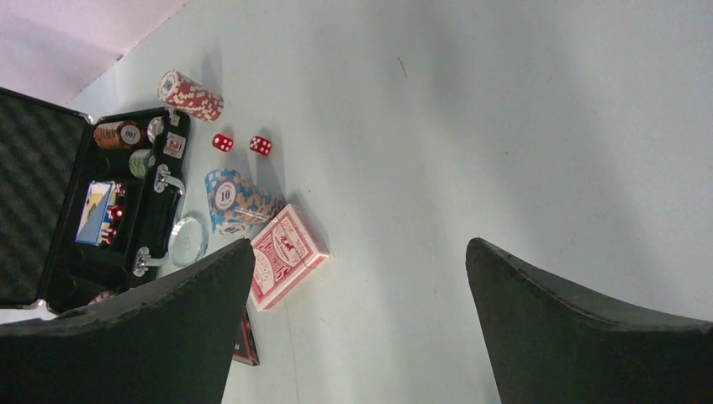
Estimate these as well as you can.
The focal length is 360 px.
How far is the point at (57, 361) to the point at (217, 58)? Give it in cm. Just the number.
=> 52.7
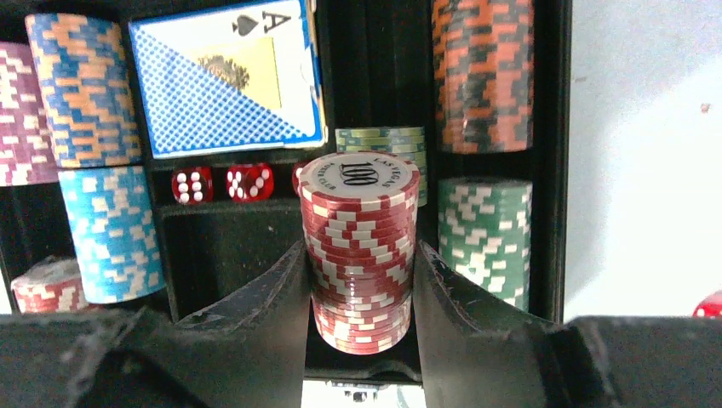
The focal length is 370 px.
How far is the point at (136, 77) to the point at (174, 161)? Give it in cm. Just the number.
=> 4.4
